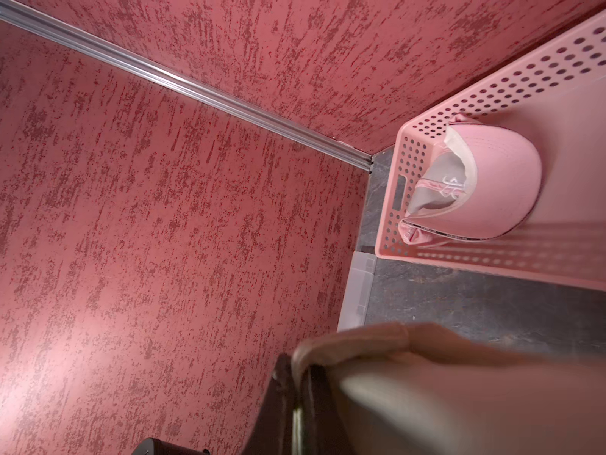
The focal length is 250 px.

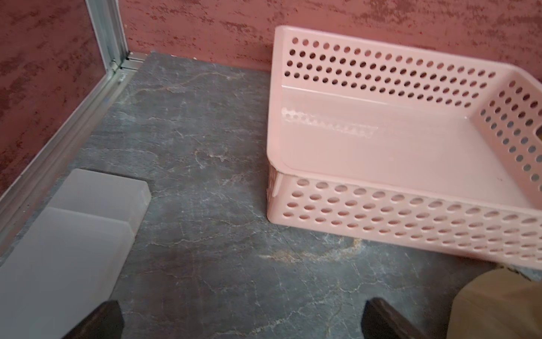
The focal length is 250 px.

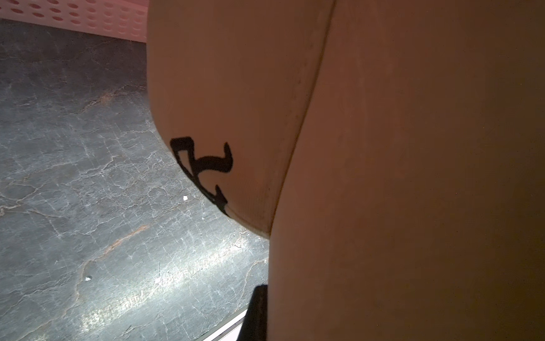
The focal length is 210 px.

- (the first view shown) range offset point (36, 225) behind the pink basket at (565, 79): 21 centimeters
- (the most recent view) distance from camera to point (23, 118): 23 centimeters
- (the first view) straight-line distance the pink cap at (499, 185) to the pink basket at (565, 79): 13 centimeters
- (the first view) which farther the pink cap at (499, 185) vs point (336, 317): Point (336, 317)
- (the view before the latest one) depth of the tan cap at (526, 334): 16 centimeters
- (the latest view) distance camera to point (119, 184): 28 centimeters
